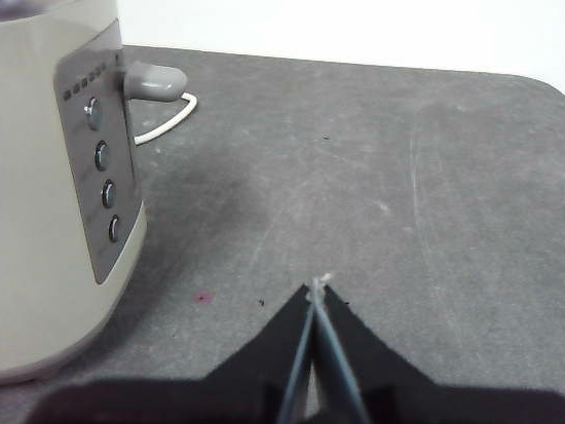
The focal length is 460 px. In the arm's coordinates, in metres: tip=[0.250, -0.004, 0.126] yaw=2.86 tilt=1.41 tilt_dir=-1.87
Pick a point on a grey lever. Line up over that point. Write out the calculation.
Grey lever: pixel (155, 82)
Spot straight below the gripper: below the picture
Offset right in the picture ≈ -0.088 m
Offset up in the picture ≈ 0.138 m
Picture right, in the arm's axes = (cos(yaw), sin(yaw)) = (cos(2.86), sin(2.86)) = (-0.961, 0.278)
Picture up, in the arm's axes = (-sin(yaw), cos(yaw)) = (-0.278, -0.961)
Move = offset right * picture right + offset up * picture up = -0.088 * (-0.961, 0.278) + 0.138 * (-0.278, -0.961) = (0.046, -0.157) m
Target = tip + move = (0.250, -0.004) + (0.046, -0.157) = (0.296, -0.161) m
Distance to move = sqrt(0.046^2 + (-0.157)^2) = 0.164 m
Lined up already (within 0.02 m)? 0.164 >= 0.02, so no
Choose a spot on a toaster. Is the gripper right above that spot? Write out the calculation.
Toaster: pixel (66, 213)
Spot straight below the gripper: below the picture
Offset right in the picture ≈ -0.107 m
Offset up in the picture ≈ 0.066 m
Picture right, in the arm's axes = (cos(yaw), sin(yaw)) = (cos(2.86), sin(2.86)) = (-0.961, 0.278)
Picture up, in the arm's axes = (-sin(yaw), cos(yaw)) = (-0.278, -0.961)
Move = offset right * picture right + offset up * picture up = -0.107 * (-0.961, 0.278) + 0.066 * (-0.278, -0.961) = (0.084, -0.093) m
Target = tip + move = (0.250, -0.004) + (0.084, -0.093) = (0.334, -0.097) m
Distance to move = sqrt(0.084^2 + (-0.093)^2) = 0.125 m
Lined up (within 0.02 m)? 0.125 >= 0.02, so no
